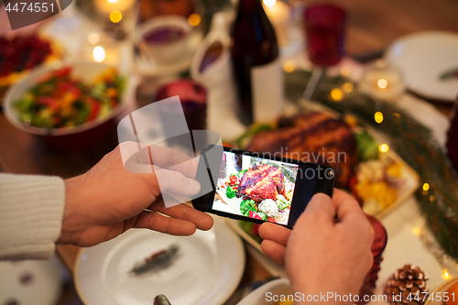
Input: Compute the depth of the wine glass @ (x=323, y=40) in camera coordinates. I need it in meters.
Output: 0.844 m
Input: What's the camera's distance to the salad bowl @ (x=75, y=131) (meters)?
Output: 0.760 m
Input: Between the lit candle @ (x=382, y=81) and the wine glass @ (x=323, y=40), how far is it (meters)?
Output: 0.132 m
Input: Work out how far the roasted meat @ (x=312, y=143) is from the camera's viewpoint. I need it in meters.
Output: 0.725 m
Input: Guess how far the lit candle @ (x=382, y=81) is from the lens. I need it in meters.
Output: 0.841 m
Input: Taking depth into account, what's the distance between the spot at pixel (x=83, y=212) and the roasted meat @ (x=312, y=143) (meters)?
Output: 0.366 m
